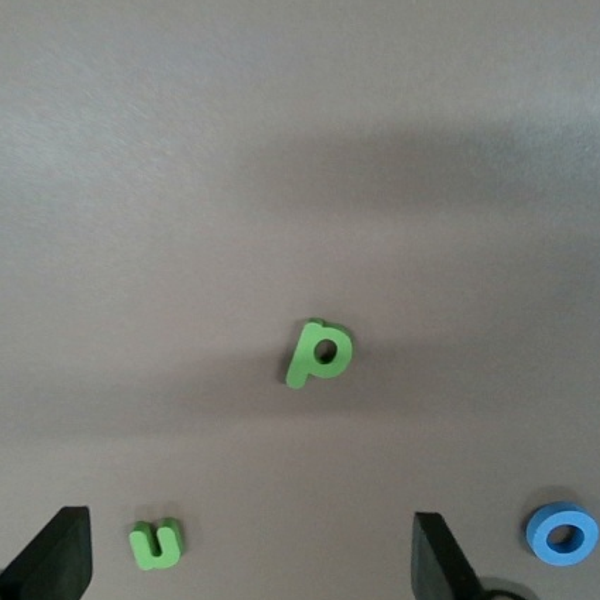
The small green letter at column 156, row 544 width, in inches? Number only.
1.0
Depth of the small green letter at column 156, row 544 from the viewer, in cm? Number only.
28.2
